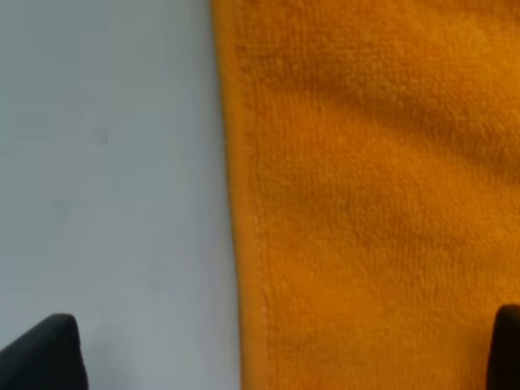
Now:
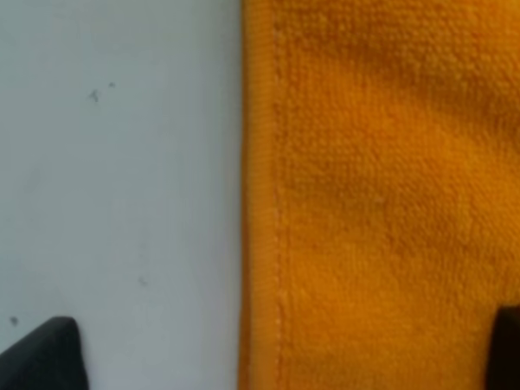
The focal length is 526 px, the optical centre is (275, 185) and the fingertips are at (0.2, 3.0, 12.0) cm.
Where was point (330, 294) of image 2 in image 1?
[308, 284]
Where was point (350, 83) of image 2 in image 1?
[308, 109]
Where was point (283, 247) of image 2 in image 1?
[264, 247]
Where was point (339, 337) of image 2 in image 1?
[317, 320]
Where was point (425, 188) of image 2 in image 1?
[378, 189]
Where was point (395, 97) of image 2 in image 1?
[347, 117]
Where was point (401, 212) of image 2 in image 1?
[361, 211]
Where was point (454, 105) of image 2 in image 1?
[396, 120]
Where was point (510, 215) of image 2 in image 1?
[455, 207]
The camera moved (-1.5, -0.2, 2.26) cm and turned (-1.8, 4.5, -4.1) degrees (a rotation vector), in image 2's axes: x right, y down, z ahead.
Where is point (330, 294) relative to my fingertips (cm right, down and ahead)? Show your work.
Match in image 1: (308, 284)
Lens distortion: small
With the camera's turn undone = (308, 284) rotated by (1.8, -4.5, 4.1) degrees = (260, 267)
Shift in x = 260 − 330 = -70 px
Pixels from centre = 260 − 275 = -15 px
Depth = (focal length × move right − pixels from centre × move ahead) ÷ shift = (526 × (-1.5) − (-15) × 2.26) ÷ (-70) = (-789 − (-33.9)) ÷ (-70) = -755.1 ÷ (-70) = 10.8 cm
Right of the camera = (x − centre x) × depth ÷ focal length = (330 − 275) × 10.8 ÷ 526 = 1.1 cm
Down from the camera = (y − centre y) × depth ÷ focal length = (294 − 185) × 10.8 ÷ 526 = 2.2 cm
Offset = (right, down, depth) − fingertips = (1.1, 2.2, 10.8) − (0.2, 3.0, 12.0) = (0.9, -0.8, -1.2) cm
Between the fingers? maybe
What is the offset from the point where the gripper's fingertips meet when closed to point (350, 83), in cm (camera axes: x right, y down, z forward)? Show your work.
Match in image 1: (308, 109)
Lens distortion: small
With the camera's turn undone = (308, 109) rotated by (1.8, -4.5, 4.1) degrees = (273, 93)
Shift in x = 273 − 350 = -77 px
Pixels from centre = 273 − 275 = -2 px
Depth = (focal length × move right − pixels from centre × move ahead) ÷ shift = (526 × (-1.5) − (-2) × 2.26) ÷ (-77) = (-789 − (-4.52)) ÷ (-77) = -784.48 ÷ (-77) = 10.2 cm
Right of the camera = (x − centre x) × depth ÷ focal length = (350 − 275) × 10.2 ÷ 526 = 1.5 cm
Down from the camera = (y − centre y) × depth ÷ focal length = (83 − 185) × 10.2 ÷ 526 = -2.0 cm
Offset = (right, down, depth) − fingertips = (1.5, -2.0, 10.2) − (0.2, 3.0, 12.0) = (1.3, -5.0, -1.8) cm
Between the fingers? no
